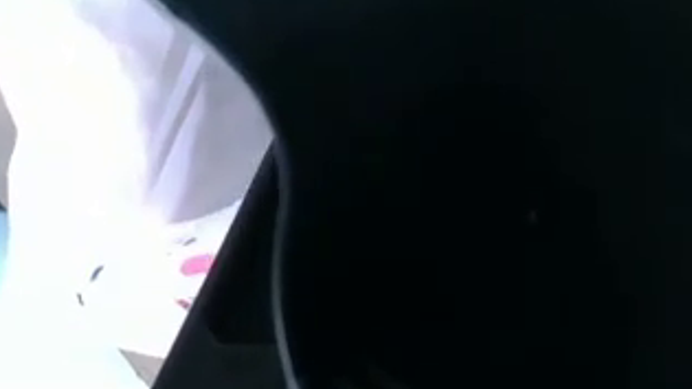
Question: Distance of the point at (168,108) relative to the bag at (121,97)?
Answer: Looks like 0.024 meters.

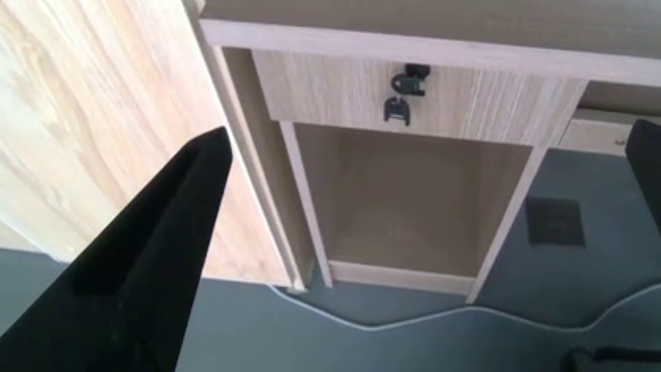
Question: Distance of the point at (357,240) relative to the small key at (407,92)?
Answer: Looks like 0.540 meters.

